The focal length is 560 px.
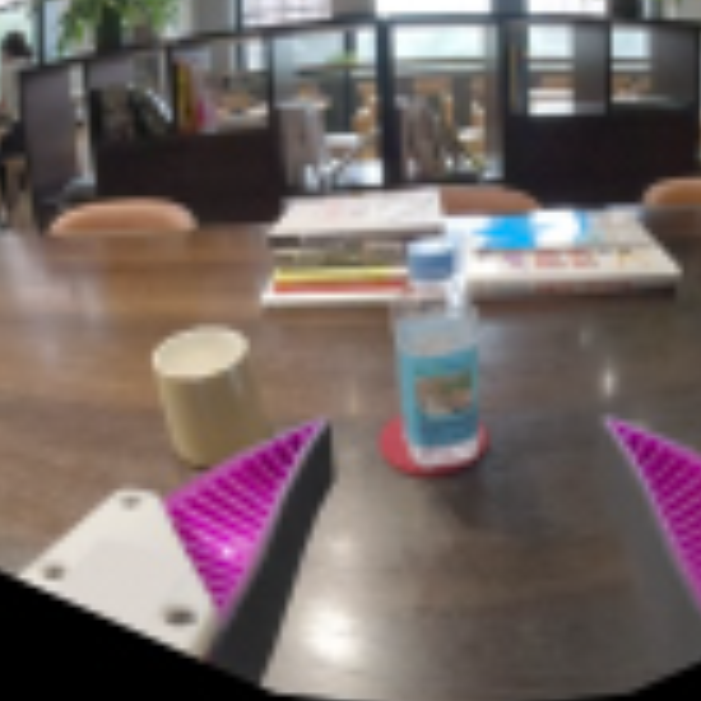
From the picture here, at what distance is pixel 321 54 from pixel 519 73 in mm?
4818

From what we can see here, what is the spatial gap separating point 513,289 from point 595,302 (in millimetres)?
105

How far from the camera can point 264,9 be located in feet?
17.650

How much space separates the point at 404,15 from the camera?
4.988ft

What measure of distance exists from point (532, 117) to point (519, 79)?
133 mm

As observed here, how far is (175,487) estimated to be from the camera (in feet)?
1.412

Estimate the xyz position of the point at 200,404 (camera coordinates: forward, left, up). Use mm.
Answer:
(418, 115, -45)

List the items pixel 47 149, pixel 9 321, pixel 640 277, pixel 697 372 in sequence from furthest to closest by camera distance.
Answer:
pixel 47 149 → pixel 9 321 → pixel 640 277 → pixel 697 372

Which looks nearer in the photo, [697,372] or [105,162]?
[697,372]

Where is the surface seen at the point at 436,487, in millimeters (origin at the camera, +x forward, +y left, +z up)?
(409, -60, -105)

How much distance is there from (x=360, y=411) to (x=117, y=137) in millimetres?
1788

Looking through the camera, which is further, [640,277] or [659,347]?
[640,277]

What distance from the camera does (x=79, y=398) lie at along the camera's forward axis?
0.551m

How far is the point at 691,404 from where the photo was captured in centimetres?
43.1

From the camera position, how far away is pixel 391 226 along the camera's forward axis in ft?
2.383

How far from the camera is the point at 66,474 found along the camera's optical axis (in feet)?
1.440

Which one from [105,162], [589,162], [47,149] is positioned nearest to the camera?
[589,162]

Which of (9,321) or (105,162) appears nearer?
(9,321)

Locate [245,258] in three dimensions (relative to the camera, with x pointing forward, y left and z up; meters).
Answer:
(0.906, 0.176, 0.146)

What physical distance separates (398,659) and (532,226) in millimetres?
700

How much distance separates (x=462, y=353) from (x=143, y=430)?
1.024ft

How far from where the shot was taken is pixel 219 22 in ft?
17.769

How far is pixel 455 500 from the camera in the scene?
0.395 m
